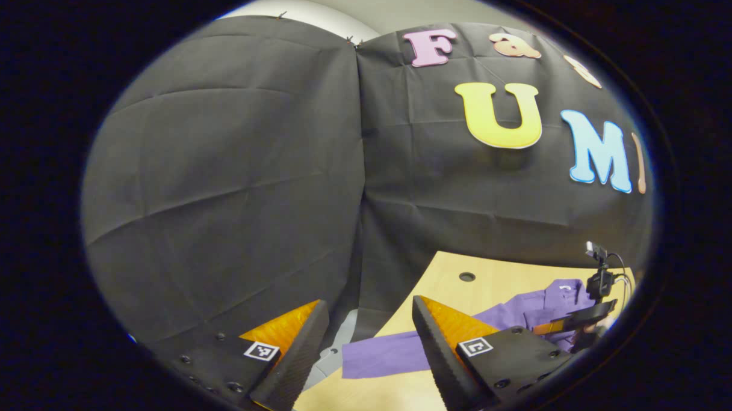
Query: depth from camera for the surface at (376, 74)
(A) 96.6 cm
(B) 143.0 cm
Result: A
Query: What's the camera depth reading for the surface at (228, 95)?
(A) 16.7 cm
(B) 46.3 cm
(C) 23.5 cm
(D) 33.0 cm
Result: B
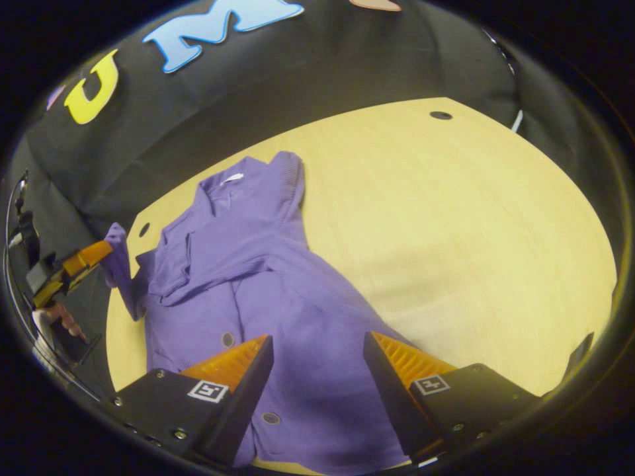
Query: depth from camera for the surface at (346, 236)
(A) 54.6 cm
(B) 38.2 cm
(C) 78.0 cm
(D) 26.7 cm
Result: D
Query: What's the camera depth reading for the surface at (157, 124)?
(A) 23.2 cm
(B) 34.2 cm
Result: B
